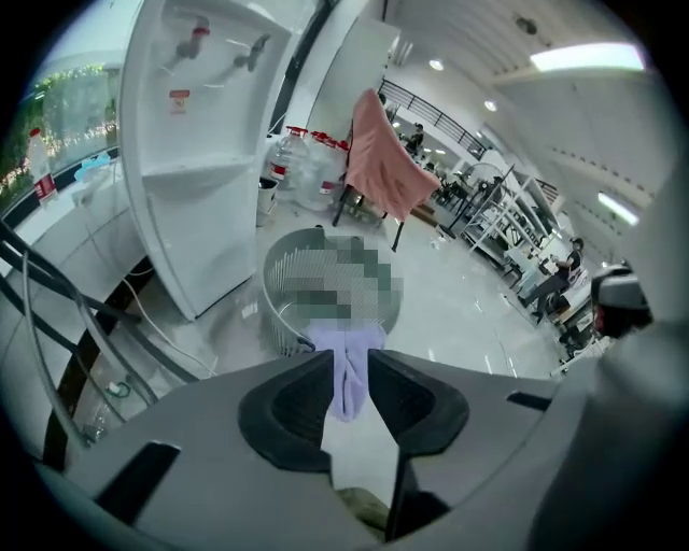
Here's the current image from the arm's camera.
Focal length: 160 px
**Question:** Less than 51 cm between the lens and pixel x=440, y=287?
[1] No [2] Yes
**Answer:** [1]

**Question:** How far is the basket at pixel x=296, y=281 located from pixel x=466, y=238?
[1] 378.9 cm [2] 179.4 cm [3] 40.2 cm [4] 85.0 cm
**Answer:** [1]

**Question:** Guess how far the basket at pixel x=296, y=281 is from the lens.
[1] 146.2 cm [2] 90.1 cm [3] 55.6 cm
**Answer:** [3]

**Question:** What depth does the camera see pixel x=356, y=186 at?
[1] 94.1 cm [2] 185.8 cm
**Answer:** [1]

